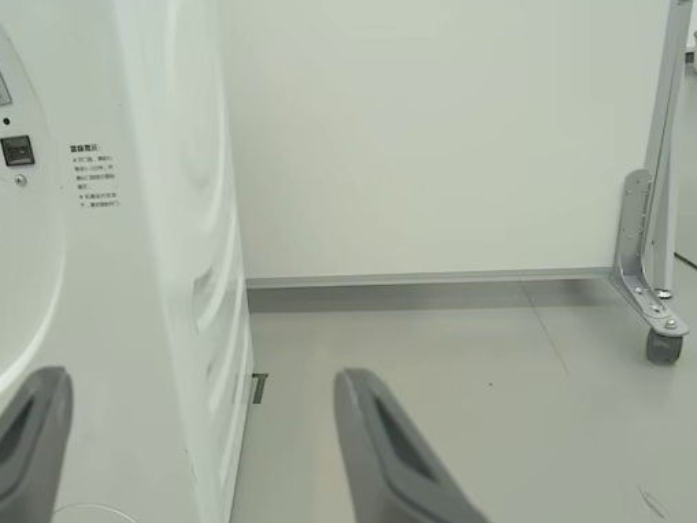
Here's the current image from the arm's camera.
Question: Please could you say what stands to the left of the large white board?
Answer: A white machine with printed text

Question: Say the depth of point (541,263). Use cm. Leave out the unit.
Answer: 116.6

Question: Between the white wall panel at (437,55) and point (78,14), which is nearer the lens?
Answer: point (78,14)

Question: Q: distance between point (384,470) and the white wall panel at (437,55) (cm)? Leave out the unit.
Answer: 100.0

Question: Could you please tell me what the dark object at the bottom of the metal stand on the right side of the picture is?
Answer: A caster wheel

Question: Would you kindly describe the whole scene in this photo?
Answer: The photo shows an indoor space with a smooth, pale floor and a large white board on a metal stand with a wheel. On the left is a white appliance-like machine with dark printed text on its front. Two grey gripper fingers reach into view along the bottom edge.

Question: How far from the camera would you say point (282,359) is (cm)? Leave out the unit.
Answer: 107.1

